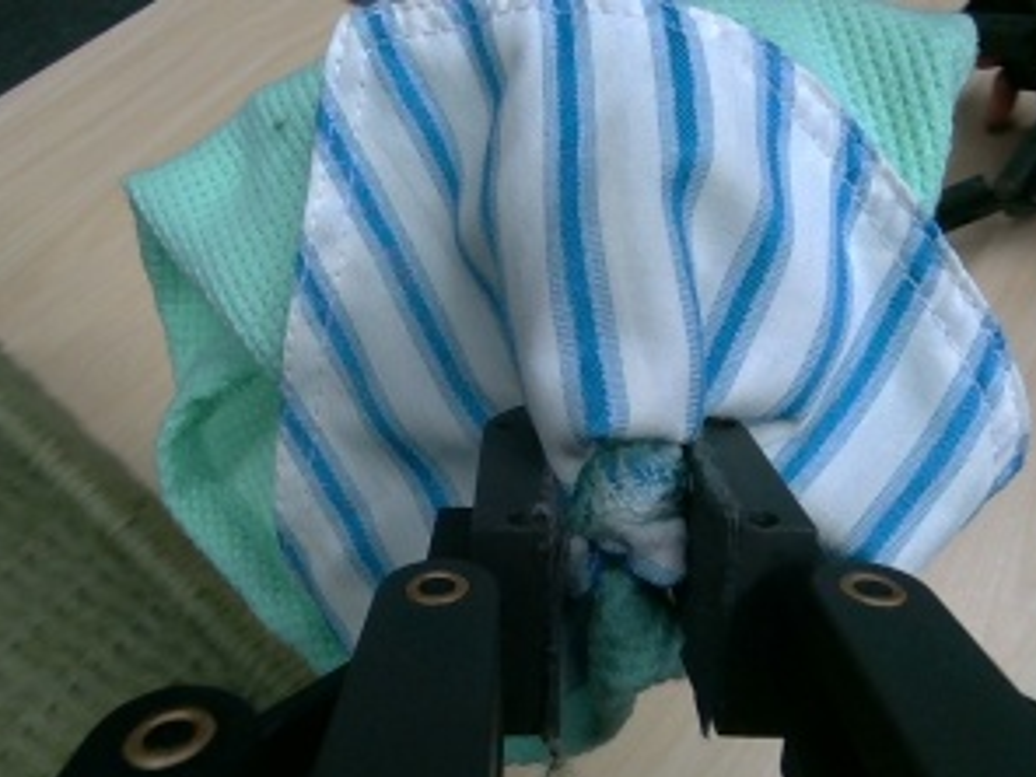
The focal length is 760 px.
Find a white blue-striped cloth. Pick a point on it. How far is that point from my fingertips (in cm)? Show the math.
Where the fingertips would meet: at (607, 470), depth ≈ 11.4 cm
White blue-striped cloth: at (621, 246), depth ≈ 9.0 cm
Forward = object depth - fingertip depth = 9.0 - 11.4 = -2.4 cm
Right of the fingertips ≈ 0.0 cm
Down from the fingertips ≈ -2.8 cm
Distance = √(forward² + right² + down²) = √((-2.4)² + 0.0² + (-2.8)²) = 3.7 cm
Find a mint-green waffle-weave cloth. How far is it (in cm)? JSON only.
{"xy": [890, 57], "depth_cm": 11.9}
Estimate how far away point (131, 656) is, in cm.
26.9
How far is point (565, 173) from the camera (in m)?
0.09
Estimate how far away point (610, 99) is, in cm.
9.2
